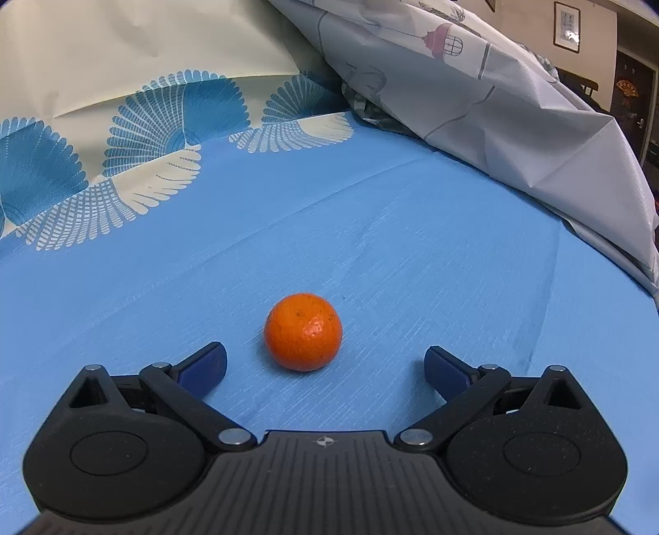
How far into the scene is the grey crumpled sheet seen at 494,90, counting from the camera in inches? Roughly is fine.
=> 13
Quick check: how far is the grey crumpled sheet seen at 494,90 from the small round orange tangerine seen at 303,331 in inches? Roughly is fine.
=> 16
Camera-to-small round orange tangerine seen at 303,331 range in inches? Roughly is fine.
=> 5
Going by depth from the camera, is the spot at pixel 256,148 the nearer one relative to the spot at pixel 333,401?
=> no
Please report the distance between the lens and the spot at pixel 307,56. [inches] Roughly is fine.
=> 20
The spot at pixel 328,391 — depth in inches? Roughly is fine.
=> 5
camera to the spot at pixel 441,264 distance pls
[inches] Roughly is fine.
=> 8
